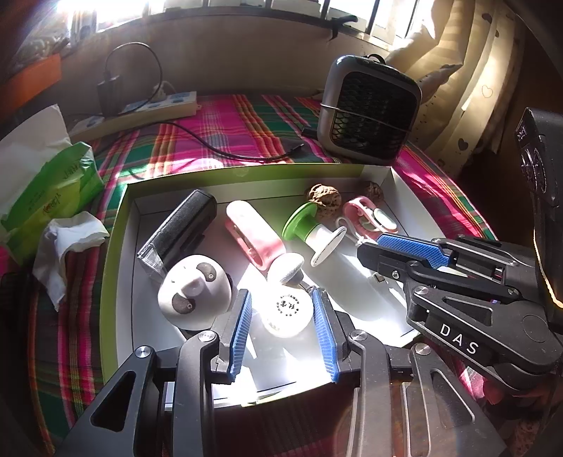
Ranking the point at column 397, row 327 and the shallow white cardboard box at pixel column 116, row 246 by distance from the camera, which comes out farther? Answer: point at column 397, row 327
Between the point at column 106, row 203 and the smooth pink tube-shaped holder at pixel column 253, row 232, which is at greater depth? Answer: point at column 106, row 203
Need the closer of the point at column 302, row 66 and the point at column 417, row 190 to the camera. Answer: point at column 417, row 190
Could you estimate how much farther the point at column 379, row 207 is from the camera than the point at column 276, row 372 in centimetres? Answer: 9.7
